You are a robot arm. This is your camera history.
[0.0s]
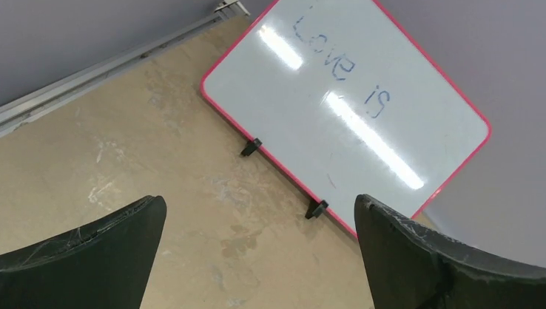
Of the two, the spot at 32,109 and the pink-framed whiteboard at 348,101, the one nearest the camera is the spot at 32,109.
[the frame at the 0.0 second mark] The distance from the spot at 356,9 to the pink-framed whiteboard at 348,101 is 14.2 centimeters.
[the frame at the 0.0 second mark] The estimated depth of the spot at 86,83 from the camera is 42.9 centimeters.
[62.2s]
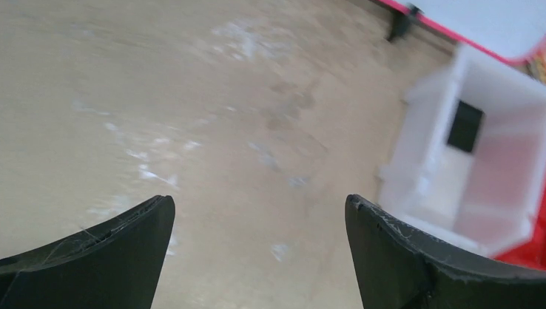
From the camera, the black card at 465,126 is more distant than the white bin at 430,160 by 9.5 centimeters.
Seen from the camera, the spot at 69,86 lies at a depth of 28.5 centimeters.
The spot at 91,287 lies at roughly 8.1 centimeters from the camera.
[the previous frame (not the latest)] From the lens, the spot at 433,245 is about 8.5 centimeters away.
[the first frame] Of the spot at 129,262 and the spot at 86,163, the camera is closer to the spot at 129,262.
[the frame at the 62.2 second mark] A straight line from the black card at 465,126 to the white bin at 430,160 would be 13.5 centimeters long.
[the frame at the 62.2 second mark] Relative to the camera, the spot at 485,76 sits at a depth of 29.5 centimeters.
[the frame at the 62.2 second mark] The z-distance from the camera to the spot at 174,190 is 29.9 centimeters.
